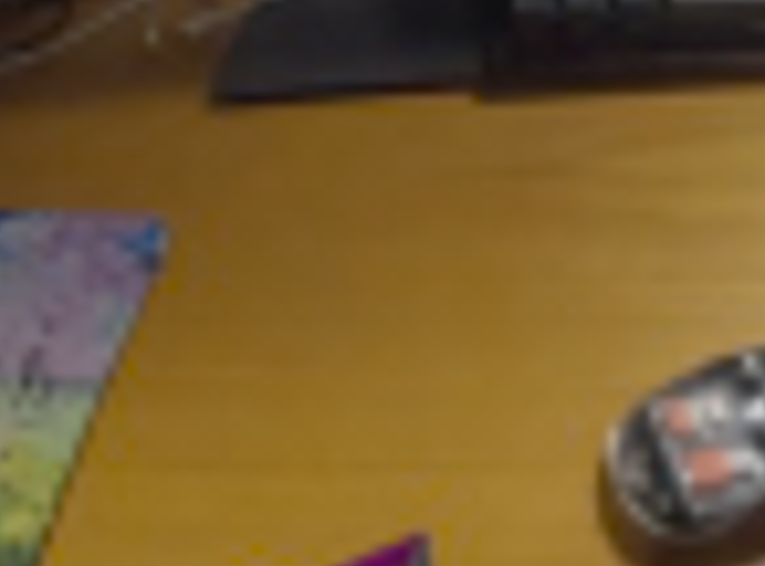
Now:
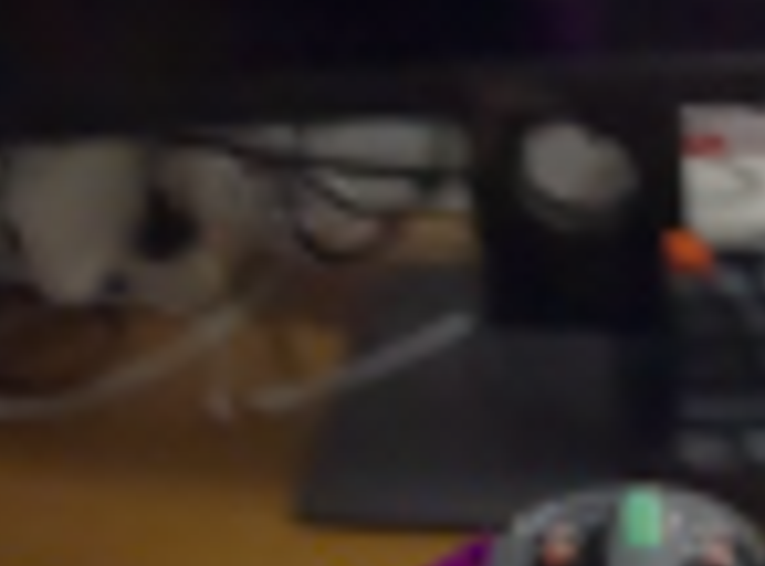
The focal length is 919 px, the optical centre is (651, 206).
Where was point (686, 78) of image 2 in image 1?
out of view
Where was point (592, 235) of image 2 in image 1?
out of view
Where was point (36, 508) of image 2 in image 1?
out of view
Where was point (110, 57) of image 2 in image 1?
out of view
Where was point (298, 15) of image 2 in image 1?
out of view
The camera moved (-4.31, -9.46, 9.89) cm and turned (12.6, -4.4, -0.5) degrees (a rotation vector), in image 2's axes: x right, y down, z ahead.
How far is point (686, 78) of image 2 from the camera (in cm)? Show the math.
In image 1: out of view, so can't triangulate
Depth by eye ~ 29.3 cm
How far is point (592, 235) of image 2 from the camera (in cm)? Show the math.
In image 1: out of view, so can't triangulate
Depth by eye ~ 43.7 cm
